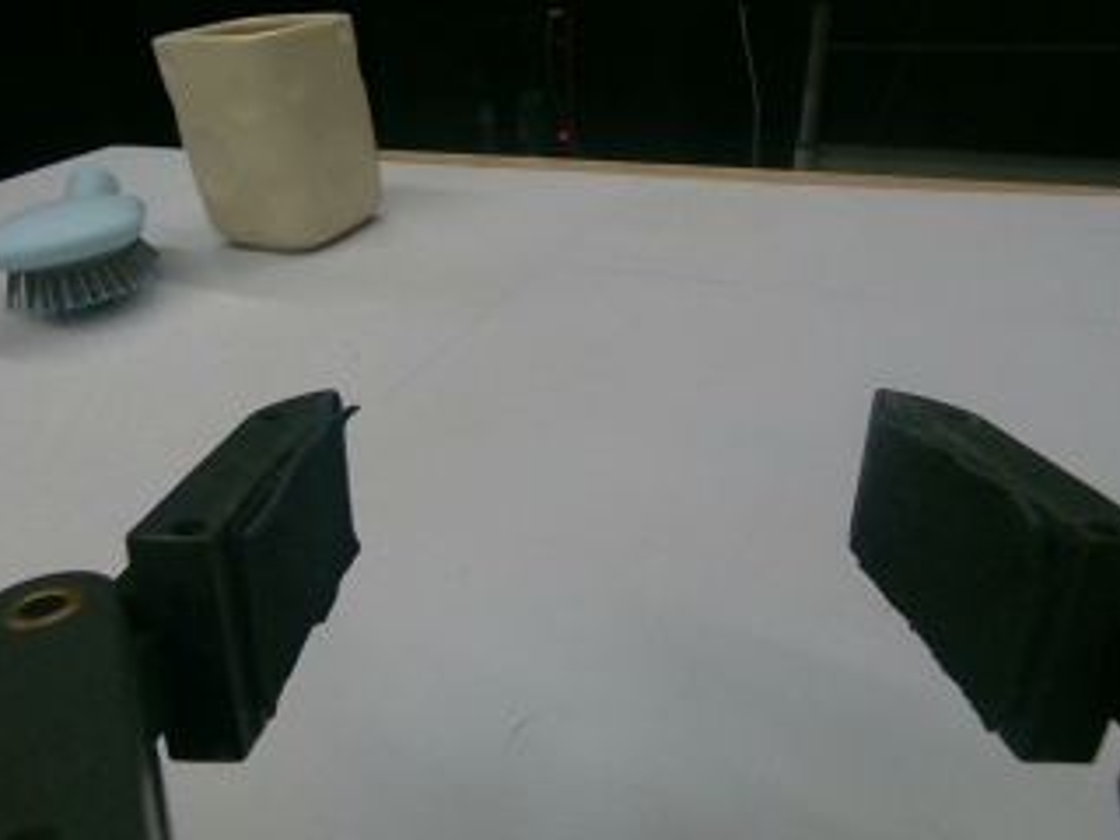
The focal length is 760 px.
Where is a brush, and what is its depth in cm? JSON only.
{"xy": [71, 253], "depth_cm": 32.8}
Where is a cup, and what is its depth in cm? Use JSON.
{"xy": [260, 78], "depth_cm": 35.6}
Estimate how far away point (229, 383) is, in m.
0.293
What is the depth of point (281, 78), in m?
0.360
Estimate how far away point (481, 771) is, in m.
0.151
